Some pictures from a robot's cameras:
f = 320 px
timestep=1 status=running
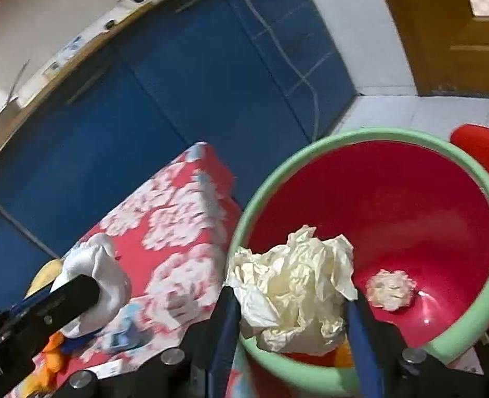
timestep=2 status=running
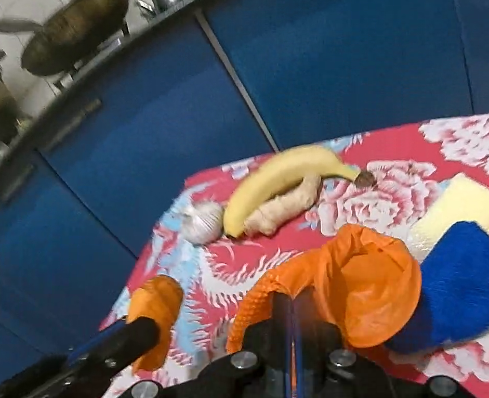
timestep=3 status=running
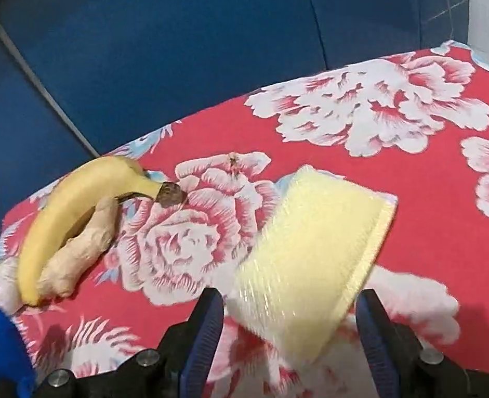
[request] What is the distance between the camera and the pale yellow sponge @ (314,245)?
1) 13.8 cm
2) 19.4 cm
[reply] 1) 13.8 cm
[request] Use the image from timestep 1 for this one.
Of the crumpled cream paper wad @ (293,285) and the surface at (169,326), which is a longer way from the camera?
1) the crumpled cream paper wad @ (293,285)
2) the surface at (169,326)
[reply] 2) the surface at (169,326)
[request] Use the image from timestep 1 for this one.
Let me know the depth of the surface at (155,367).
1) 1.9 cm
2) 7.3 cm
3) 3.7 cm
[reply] 2) 7.3 cm
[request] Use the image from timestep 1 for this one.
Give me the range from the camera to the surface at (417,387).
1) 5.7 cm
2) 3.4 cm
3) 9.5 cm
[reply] 1) 5.7 cm
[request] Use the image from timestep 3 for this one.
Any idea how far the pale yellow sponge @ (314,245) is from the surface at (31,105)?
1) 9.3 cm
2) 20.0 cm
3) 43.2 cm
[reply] 3) 43.2 cm
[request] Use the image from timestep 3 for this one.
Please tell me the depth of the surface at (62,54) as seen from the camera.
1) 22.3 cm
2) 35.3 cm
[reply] 2) 35.3 cm
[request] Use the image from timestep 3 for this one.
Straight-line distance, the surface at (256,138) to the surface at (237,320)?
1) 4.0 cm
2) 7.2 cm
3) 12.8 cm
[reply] 3) 12.8 cm
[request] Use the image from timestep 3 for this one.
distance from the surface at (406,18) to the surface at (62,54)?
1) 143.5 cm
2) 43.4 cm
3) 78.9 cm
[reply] 3) 78.9 cm
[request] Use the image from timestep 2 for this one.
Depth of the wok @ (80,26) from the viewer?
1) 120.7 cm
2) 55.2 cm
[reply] 2) 55.2 cm
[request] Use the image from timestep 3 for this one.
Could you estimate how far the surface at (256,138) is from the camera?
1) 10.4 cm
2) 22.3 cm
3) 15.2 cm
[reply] 2) 22.3 cm
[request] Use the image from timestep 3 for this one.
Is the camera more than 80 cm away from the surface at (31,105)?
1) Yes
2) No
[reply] 2) No
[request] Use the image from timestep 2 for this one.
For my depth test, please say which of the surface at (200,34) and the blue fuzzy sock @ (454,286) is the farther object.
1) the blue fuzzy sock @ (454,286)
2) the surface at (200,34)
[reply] 2) the surface at (200,34)
